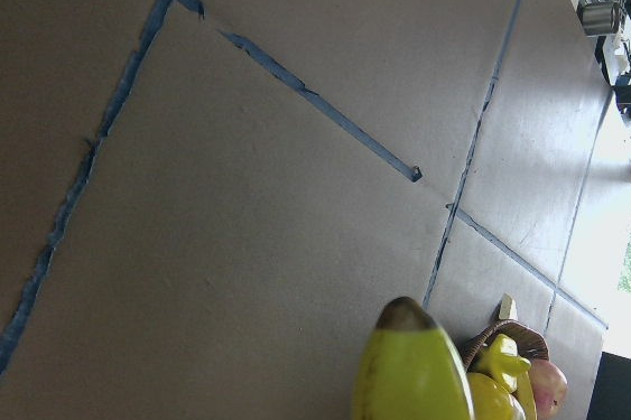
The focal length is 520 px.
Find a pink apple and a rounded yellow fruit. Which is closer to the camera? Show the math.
Pink apple: pixel (549, 382), depth ≈ 72.2 cm
Rounded yellow fruit: pixel (491, 404), depth ≈ 58.5 cm
Compare the depths: 58.5 < 72.2
Closer to the camera: rounded yellow fruit
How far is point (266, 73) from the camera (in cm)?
38.3
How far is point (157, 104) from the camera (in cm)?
32.3
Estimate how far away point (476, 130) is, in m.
0.63
